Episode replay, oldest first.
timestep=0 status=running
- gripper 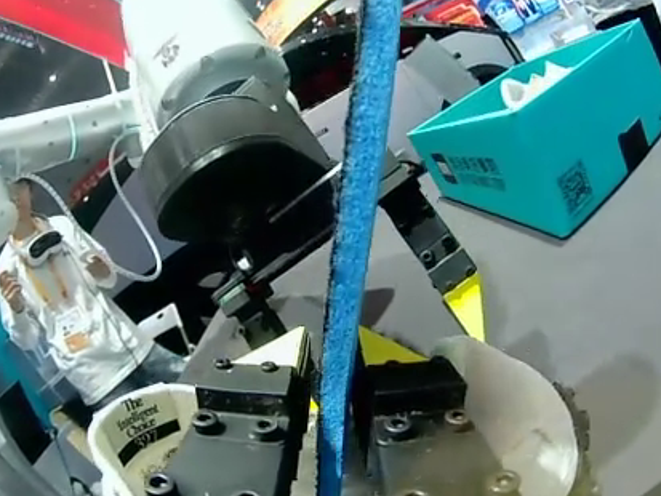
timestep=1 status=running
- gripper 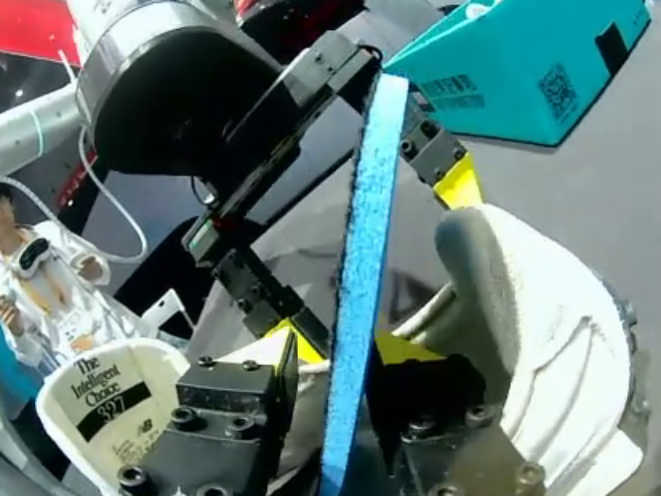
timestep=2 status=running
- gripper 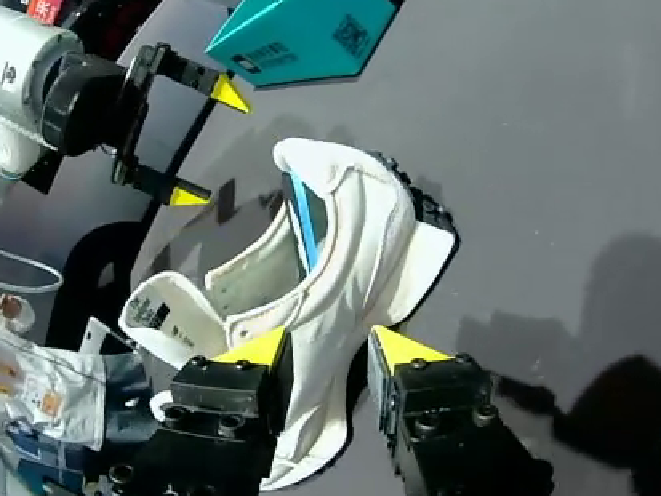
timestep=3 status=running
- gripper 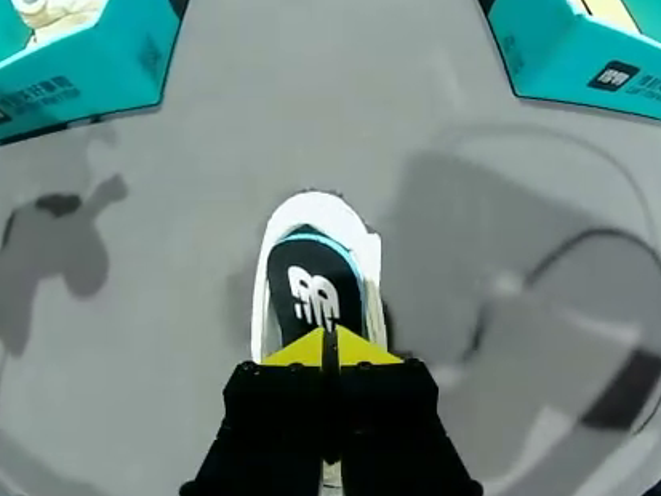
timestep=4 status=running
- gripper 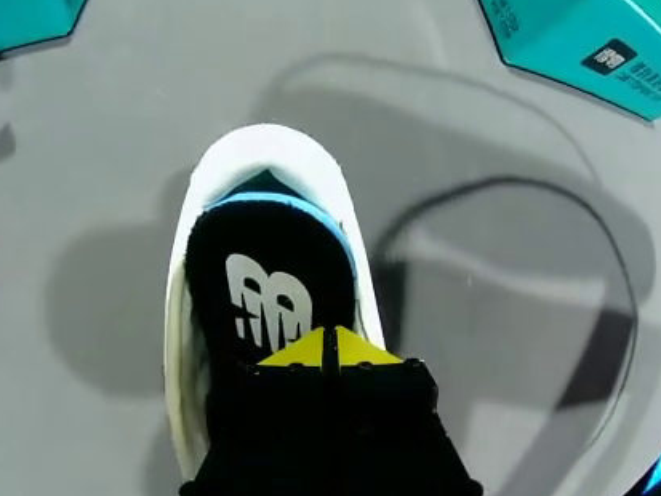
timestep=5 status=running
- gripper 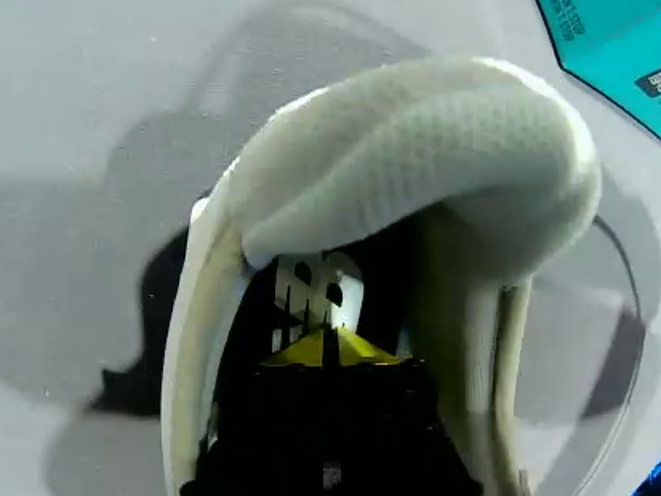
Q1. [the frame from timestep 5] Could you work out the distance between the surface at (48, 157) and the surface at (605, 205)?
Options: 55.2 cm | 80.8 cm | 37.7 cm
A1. 37.7 cm

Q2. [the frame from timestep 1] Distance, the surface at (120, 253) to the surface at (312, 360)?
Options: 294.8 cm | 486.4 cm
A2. 294.8 cm

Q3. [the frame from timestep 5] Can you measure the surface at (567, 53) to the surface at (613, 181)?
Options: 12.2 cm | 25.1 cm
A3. 12.2 cm

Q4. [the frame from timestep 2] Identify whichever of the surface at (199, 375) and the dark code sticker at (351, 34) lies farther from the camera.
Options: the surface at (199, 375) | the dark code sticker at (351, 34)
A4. the dark code sticker at (351, 34)

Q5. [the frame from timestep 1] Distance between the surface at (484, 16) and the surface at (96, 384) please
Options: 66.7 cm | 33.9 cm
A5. 33.9 cm

